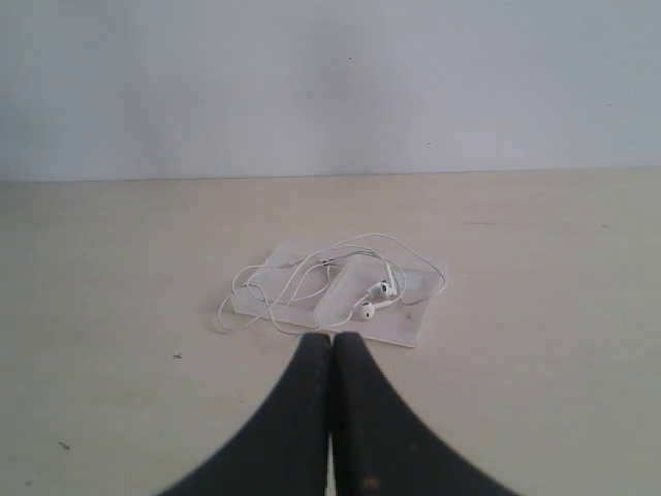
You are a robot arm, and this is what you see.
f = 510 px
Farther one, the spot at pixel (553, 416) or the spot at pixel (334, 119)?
spot at pixel (334, 119)
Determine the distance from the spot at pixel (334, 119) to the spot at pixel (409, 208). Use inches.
6.9
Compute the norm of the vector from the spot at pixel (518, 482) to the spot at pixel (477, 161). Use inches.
17.7
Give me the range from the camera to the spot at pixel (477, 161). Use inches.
26.8
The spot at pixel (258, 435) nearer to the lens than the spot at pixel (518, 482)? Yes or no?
yes
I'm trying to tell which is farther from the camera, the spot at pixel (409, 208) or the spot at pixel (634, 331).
spot at pixel (409, 208)
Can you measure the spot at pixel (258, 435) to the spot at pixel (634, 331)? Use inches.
16.2
